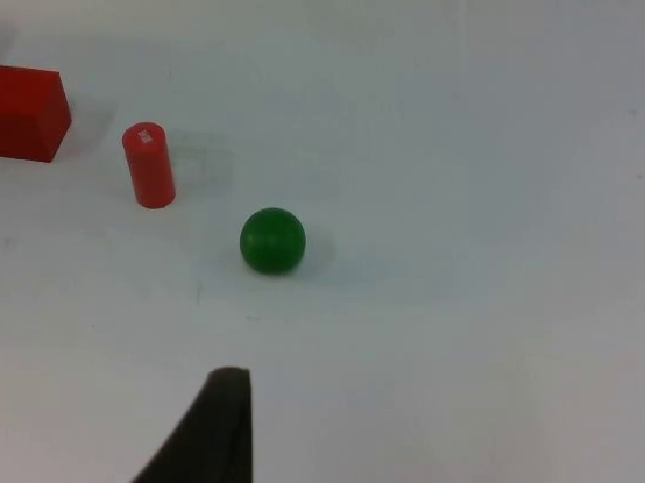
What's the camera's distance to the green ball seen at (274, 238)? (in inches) 17.7 in
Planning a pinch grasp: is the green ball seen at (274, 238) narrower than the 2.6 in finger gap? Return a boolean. true
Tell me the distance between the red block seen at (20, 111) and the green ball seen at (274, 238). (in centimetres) 20.7 cm
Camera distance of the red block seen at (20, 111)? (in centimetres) 50.4 cm
